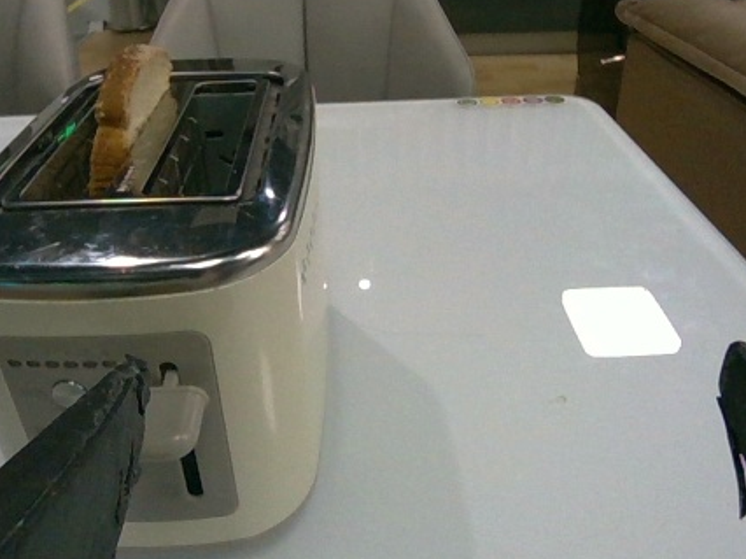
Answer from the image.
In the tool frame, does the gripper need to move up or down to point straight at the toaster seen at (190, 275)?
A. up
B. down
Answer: B
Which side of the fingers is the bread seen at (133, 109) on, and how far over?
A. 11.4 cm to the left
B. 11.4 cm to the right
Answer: A
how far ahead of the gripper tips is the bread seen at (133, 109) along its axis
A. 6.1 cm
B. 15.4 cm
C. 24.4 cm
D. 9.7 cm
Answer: C
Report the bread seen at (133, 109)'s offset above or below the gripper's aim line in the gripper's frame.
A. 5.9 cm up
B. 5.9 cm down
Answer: B
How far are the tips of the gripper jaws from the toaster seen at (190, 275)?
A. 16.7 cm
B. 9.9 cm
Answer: A
